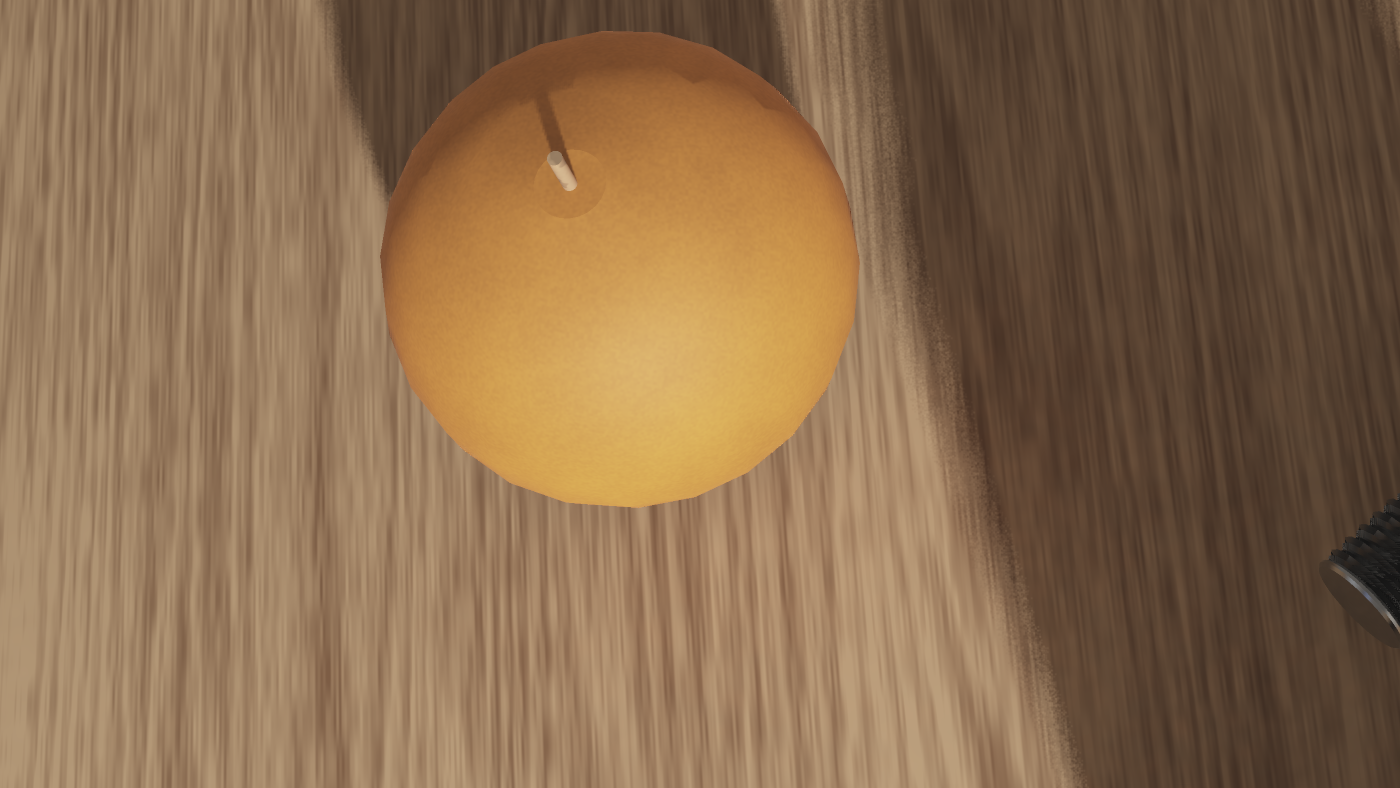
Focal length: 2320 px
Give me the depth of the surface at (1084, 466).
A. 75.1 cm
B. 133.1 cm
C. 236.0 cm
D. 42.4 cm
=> D.
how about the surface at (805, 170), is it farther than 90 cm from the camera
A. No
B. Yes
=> A.
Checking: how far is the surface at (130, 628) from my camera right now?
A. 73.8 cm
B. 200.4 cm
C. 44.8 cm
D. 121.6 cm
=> C.
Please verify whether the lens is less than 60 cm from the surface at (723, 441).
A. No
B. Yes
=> B.
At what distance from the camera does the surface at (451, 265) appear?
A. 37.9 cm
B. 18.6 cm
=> A.
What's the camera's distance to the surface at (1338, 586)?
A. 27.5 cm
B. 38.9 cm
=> B.
